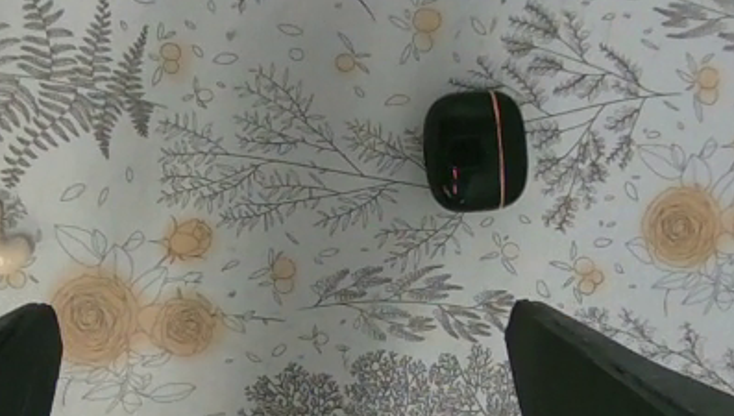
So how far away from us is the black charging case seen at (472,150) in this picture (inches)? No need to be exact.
The black charging case seen at (472,150) sits 14 in from the camera.

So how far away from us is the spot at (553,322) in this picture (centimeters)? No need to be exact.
Measured from the camera, the spot at (553,322) is 13 cm away.

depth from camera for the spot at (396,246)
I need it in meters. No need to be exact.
Along the camera's viewing axis, the spot at (396,246) is 0.37 m out.

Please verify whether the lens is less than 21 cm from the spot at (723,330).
No

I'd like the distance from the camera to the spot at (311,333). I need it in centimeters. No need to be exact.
The camera is separated from the spot at (311,333) by 37 cm.

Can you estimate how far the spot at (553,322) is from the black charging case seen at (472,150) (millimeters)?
The real-world distance between the black charging case seen at (472,150) and the spot at (553,322) is approximately 225 mm.

